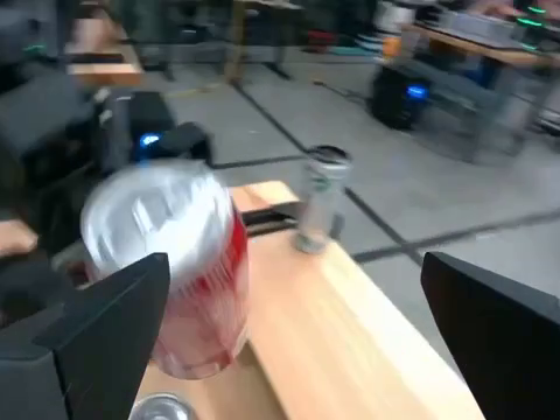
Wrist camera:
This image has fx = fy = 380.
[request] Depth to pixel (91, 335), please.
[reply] It's about 0.07 metres away.
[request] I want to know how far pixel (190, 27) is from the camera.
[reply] It's about 4.20 metres away.
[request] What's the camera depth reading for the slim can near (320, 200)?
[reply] 0.52 metres or so.
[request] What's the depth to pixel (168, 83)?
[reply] Around 3.87 metres.
